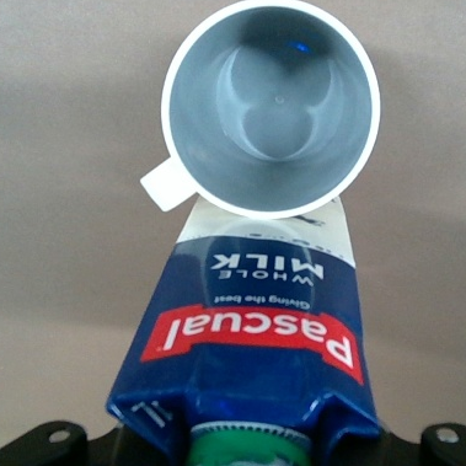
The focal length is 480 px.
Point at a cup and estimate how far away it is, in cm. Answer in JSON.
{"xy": [271, 106], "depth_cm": 26.8}
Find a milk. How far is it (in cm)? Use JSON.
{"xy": [252, 339], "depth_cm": 11.4}
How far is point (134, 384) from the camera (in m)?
0.104
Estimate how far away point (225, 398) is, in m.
0.100
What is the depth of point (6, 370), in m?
0.335
